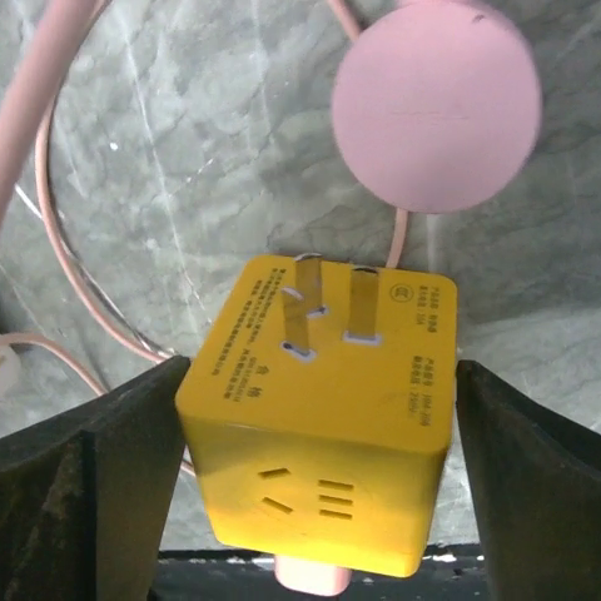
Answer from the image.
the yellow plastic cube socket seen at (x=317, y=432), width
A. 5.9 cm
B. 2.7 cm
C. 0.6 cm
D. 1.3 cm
A.
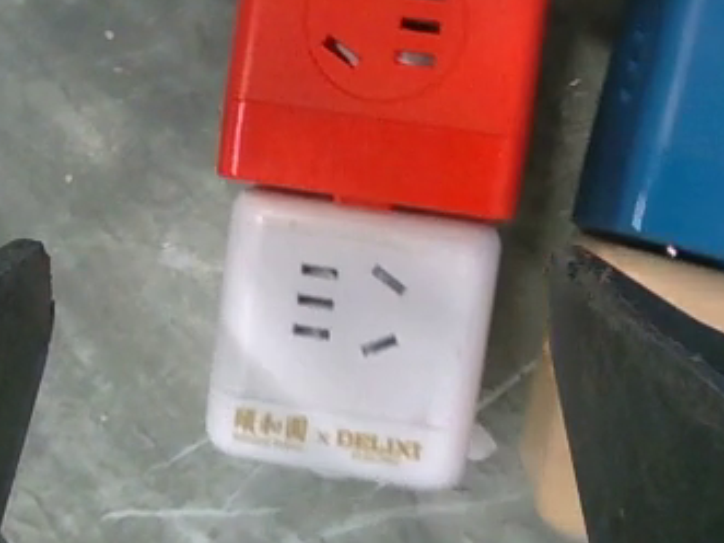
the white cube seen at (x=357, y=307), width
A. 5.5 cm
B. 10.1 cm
A.
